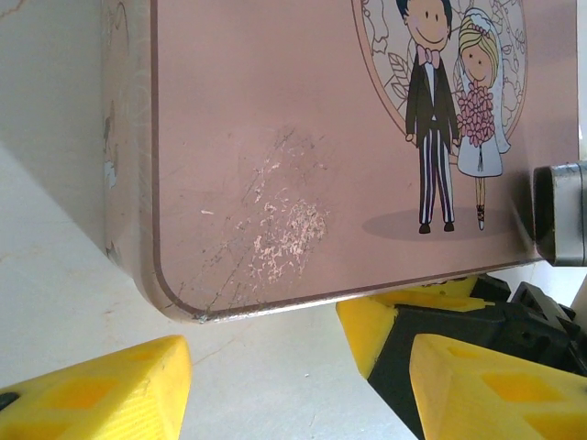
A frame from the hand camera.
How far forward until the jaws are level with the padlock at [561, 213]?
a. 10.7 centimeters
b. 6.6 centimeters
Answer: b
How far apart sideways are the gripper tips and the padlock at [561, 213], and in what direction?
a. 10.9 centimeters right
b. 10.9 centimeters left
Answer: a
